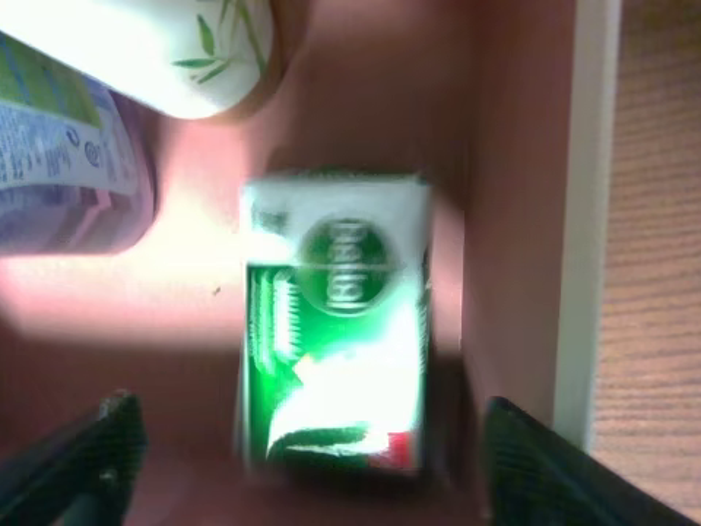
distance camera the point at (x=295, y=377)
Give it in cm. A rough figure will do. 14cm
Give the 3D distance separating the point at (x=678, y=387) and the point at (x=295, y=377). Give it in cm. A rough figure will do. 14cm
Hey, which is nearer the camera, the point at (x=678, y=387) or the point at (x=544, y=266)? the point at (x=544, y=266)
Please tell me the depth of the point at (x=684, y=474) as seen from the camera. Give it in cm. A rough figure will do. 18cm
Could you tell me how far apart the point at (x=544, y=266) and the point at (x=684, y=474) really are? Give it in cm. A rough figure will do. 14cm
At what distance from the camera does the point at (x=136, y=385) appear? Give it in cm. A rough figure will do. 18cm
